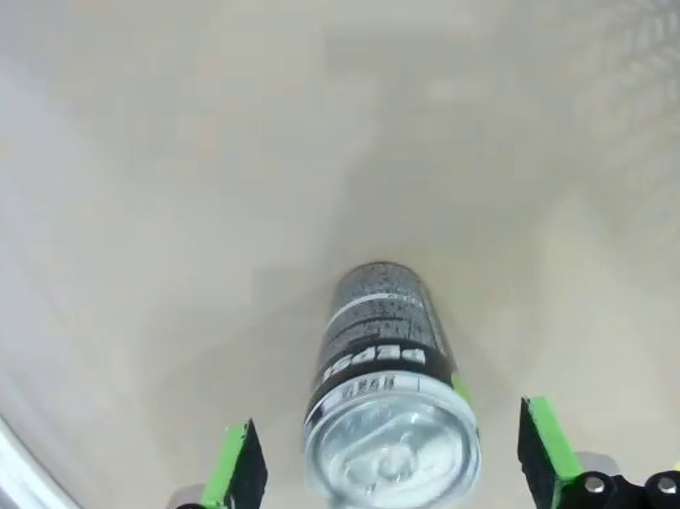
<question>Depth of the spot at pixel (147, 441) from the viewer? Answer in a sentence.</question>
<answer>The camera sees the spot at pixel (147, 441) at a depth of 29.4 cm.</answer>
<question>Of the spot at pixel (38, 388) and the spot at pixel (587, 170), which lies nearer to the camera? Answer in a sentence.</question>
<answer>The nearer to the camera, of the spot at pixel (38, 388) and the spot at pixel (587, 170), is the spot at pixel (587, 170).</answer>
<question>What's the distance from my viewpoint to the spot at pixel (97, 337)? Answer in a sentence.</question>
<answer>The camera's distance to the spot at pixel (97, 337) comes out to 27.5 cm.</answer>
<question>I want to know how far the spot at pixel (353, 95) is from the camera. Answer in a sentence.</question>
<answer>Relative to the camera, the spot at pixel (353, 95) sits at a depth of 23.1 cm.</answer>
